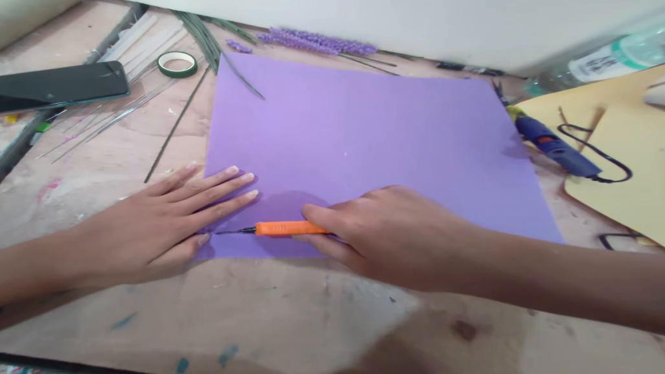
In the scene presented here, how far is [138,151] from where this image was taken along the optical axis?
0.560 ft

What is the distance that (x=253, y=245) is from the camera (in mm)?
204

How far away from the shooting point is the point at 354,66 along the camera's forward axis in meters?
0.36

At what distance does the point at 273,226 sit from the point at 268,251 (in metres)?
0.05

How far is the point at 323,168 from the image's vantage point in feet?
0.89

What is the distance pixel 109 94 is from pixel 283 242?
0.994 feet

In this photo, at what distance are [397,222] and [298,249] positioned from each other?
0.11m

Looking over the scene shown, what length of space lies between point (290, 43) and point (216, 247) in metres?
0.42

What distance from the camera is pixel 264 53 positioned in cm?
29.4

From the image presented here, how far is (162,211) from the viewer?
0.490ft

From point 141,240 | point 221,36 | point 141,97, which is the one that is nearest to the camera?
point 141,240

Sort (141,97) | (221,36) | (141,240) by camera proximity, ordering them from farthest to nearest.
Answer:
(221,36), (141,97), (141,240)

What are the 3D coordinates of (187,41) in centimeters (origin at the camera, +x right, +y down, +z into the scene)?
(-21.1, -30.3, 24.1)

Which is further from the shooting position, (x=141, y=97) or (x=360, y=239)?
(x=141, y=97)

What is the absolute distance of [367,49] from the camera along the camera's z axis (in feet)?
1.21

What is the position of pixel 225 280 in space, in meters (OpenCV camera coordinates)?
(-0.099, 0.122, 0.184)

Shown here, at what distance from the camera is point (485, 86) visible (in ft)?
1.48

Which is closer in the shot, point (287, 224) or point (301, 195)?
point (287, 224)

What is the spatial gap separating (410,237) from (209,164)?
20.4 cm

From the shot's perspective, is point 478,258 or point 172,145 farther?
point 172,145

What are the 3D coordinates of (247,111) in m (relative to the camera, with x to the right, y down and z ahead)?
(-0.105, -0.132, 0.241)

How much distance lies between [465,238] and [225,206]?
0.602 feet

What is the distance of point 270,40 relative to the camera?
0.30m
